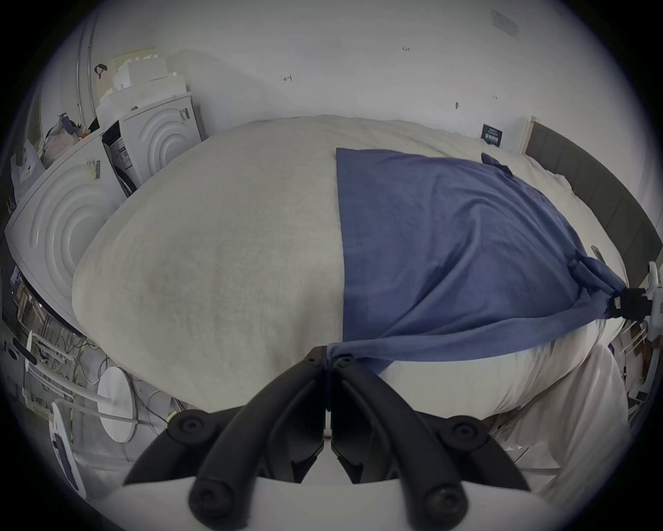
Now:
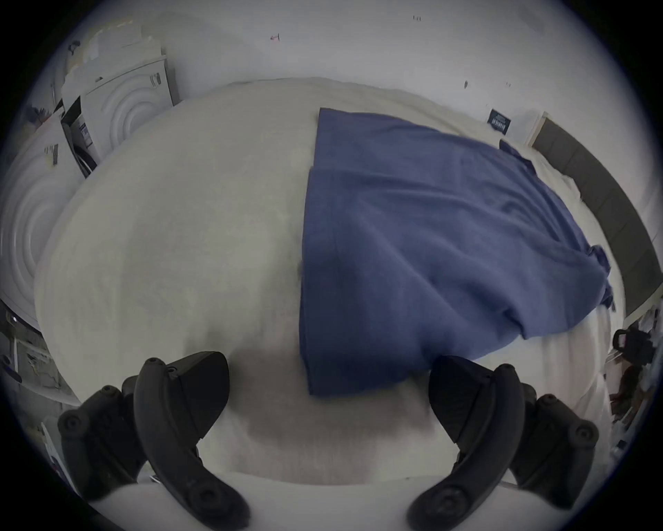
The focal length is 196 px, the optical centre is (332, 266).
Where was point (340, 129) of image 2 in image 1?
[352, 164]
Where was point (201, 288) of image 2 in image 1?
[282, 249]
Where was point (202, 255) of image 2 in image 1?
[280, 235]
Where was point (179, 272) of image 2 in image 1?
[265, 243]
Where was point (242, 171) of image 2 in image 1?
[294, 193]
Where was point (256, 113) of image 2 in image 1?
[289, 152]
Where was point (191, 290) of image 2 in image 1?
[276, 250]
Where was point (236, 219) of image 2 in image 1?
[298, 218]
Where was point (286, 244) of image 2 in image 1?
[329, 228]
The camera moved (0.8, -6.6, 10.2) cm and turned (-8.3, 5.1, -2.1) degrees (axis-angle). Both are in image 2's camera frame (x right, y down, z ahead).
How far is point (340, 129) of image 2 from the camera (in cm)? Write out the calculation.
Match in image 1: (352, 164)
Lens distortion: too large to triangulate
Estimated depth ≈ 22.3 cm
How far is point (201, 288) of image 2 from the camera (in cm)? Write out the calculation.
Match in image 1: (282, 249)
Lens distortion: too large to triangulate
Estimated depth ≈ 10.5 cm
